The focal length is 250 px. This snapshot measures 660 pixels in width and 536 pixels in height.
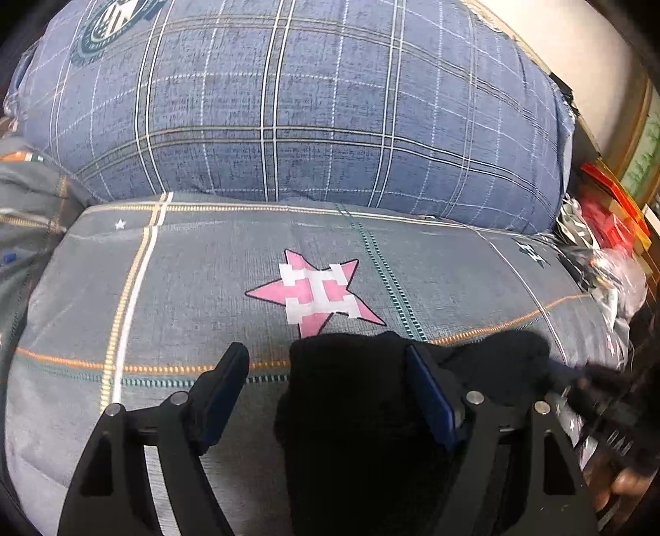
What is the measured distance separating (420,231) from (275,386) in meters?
0.27

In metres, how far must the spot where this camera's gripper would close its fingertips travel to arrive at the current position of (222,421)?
0.07

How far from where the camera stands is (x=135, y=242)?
0.665ft

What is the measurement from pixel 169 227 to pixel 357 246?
0.20 m

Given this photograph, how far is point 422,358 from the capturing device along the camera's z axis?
4.01 inches

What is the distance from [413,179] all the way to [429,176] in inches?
1.19

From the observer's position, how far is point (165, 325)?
15.6cm

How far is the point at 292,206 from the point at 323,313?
170 mm

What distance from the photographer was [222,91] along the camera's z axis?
0.21 metres

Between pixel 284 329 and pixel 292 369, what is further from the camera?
pixel 284 329

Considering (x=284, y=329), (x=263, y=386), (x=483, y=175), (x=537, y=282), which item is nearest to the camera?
(x=263, y=386)

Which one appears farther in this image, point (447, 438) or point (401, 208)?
point (401, 208)

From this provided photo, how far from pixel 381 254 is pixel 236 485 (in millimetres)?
239

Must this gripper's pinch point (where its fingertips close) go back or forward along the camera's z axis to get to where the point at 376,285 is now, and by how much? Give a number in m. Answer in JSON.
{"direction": "forward", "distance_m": 0.095}

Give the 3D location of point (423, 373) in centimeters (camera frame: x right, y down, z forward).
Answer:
(3.9, 3.9, 9.3)

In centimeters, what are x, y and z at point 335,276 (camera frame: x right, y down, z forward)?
(0.7, -0.1, 22.2)

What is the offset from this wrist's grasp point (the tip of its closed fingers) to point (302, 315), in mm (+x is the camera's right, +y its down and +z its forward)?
(-18, -7, 55)

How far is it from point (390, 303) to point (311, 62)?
28.9 centimetres

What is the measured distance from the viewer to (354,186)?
1.138 ft

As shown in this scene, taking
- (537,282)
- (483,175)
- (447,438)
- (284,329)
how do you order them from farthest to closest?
1. (483,175)
2. (537,282)
3. (284,329)
4. (447,438)

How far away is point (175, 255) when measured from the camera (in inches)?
8.01

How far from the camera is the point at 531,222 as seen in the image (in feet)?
1.62

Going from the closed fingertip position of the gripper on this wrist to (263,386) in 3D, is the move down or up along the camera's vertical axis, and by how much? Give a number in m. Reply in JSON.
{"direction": "down", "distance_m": 0.033}

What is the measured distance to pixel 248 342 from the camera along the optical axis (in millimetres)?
163

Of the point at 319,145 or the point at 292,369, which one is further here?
the point at 319,145

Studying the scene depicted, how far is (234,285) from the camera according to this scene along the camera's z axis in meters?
0.19

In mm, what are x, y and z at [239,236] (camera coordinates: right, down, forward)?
(-87, -41, 237)
